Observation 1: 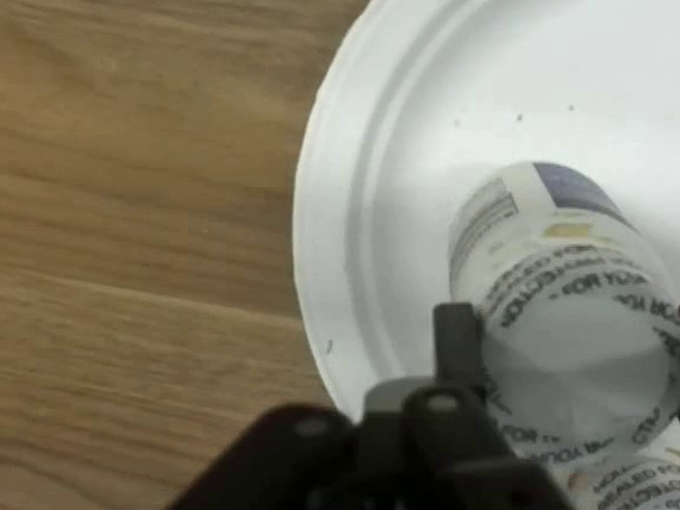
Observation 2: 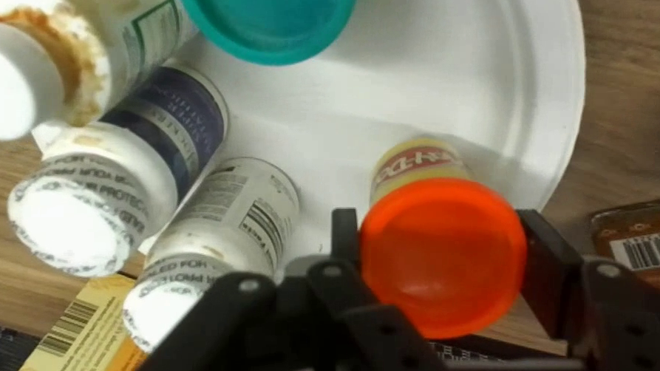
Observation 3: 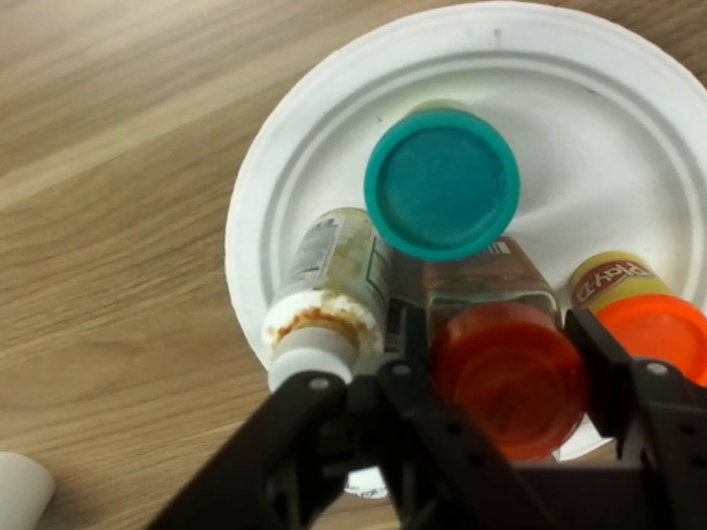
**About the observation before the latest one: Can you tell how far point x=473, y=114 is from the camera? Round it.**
0.21 m

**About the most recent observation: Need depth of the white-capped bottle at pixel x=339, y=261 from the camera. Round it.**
0.19 m

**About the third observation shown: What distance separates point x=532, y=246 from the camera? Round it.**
0.24 m

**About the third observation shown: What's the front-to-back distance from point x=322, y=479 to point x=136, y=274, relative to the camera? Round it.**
0.16 m

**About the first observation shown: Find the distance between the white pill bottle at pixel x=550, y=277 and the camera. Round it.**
0.15 m

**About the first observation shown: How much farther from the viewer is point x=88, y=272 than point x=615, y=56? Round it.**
0.05 m

